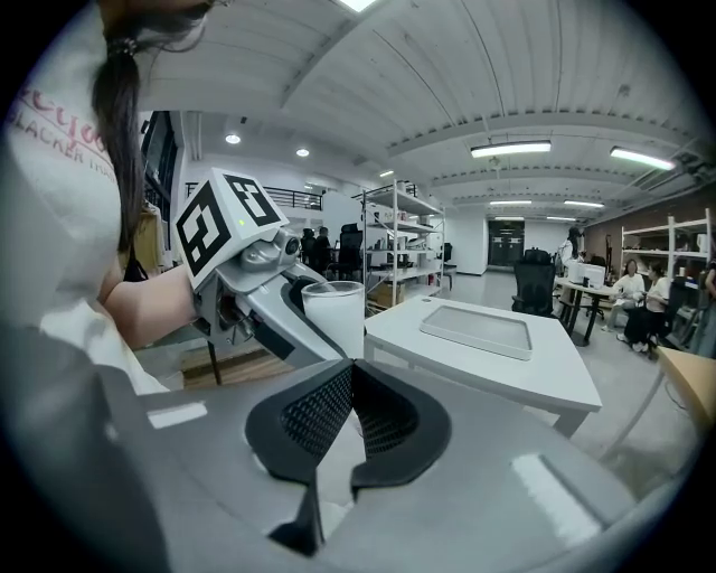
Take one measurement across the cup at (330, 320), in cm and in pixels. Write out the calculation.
Real size ≈ 4.7 cm
Edges: (310, 320), (364, 320)
Apparent size = 364 - 310 = 54 px
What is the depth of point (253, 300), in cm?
11.5
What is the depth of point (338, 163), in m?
6.46
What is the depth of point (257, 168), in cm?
512.9
